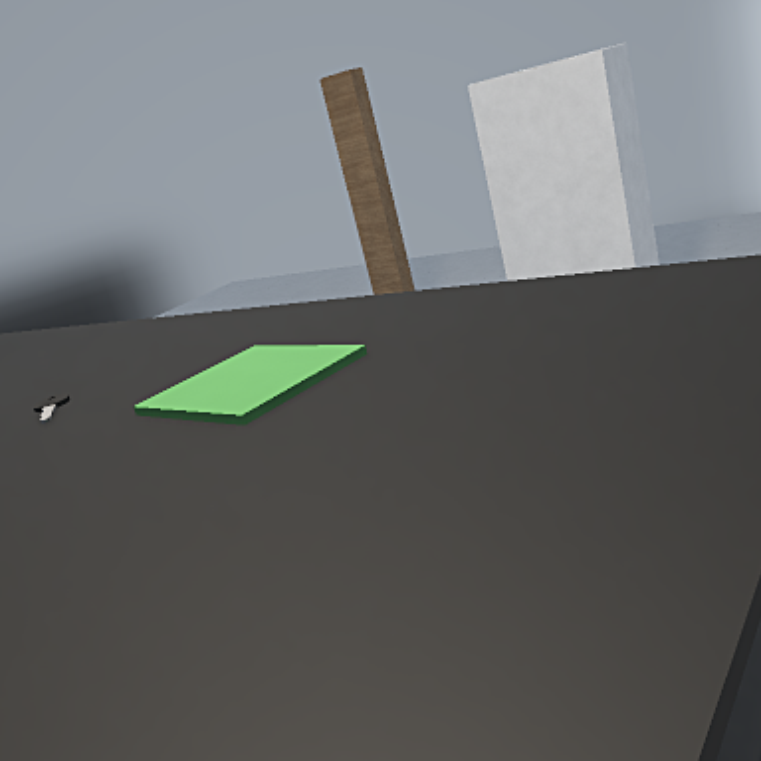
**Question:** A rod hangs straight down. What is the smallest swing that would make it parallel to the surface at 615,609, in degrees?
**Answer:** 90

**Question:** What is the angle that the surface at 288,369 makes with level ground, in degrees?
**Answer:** 0

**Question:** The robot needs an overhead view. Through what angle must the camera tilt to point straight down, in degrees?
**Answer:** 72

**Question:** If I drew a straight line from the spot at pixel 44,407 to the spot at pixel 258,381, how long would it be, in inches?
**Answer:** 6

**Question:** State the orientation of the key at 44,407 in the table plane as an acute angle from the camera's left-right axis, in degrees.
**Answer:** 75

